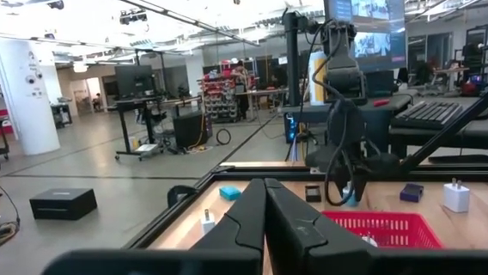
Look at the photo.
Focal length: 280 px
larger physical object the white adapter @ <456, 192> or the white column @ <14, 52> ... the white column
